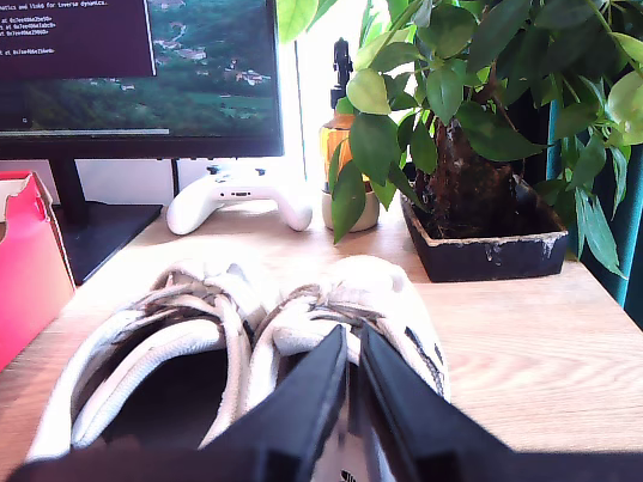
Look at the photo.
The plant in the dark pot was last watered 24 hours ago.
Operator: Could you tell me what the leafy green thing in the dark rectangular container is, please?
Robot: A potted plant
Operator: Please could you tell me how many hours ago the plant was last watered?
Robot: 24 hours
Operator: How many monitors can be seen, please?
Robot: One
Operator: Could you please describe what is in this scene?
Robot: A pair of white lace-up shoes sits on a light wooden desk, with dark gripper fingers in front of them. Behind the shoes are a monitor, a white game controller, an amber bottle and a leafy plant in a dark rectangular pot. Part of a red object is visible at the left edge.
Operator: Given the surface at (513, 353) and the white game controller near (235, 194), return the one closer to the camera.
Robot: the surface at (513, 353)
